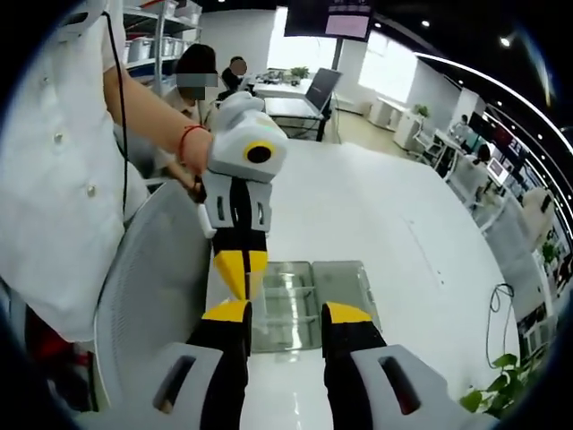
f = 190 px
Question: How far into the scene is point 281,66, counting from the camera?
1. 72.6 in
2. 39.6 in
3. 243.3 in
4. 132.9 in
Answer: 4.

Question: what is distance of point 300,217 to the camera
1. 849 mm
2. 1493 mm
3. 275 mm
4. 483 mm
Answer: 4.

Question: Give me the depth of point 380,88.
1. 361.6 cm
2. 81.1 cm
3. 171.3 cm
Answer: 1.

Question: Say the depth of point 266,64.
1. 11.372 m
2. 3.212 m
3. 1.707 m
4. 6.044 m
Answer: 2.

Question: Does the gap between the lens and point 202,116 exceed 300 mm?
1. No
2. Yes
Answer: 2.

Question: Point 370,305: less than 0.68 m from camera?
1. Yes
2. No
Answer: 1.

